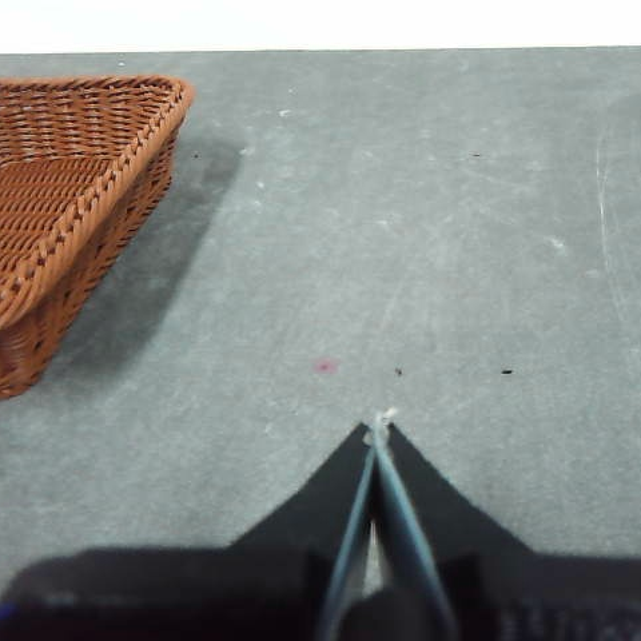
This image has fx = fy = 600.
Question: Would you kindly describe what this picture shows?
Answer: The picture shows part of a woven basket on a marked, mostly bare surface, seen from above a gripper whose fingers meet at the bottom of the view.

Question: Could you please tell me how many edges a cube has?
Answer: A cube has 12 edges.

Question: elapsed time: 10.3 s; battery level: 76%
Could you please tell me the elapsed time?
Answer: 10.3 s

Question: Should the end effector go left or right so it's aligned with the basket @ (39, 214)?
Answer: Left.

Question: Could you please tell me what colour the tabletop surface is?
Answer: The surface is grey.

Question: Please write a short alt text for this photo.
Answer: A woven basket sits at the left of a scuffed surface, with dark gripper fingers in the foreground.

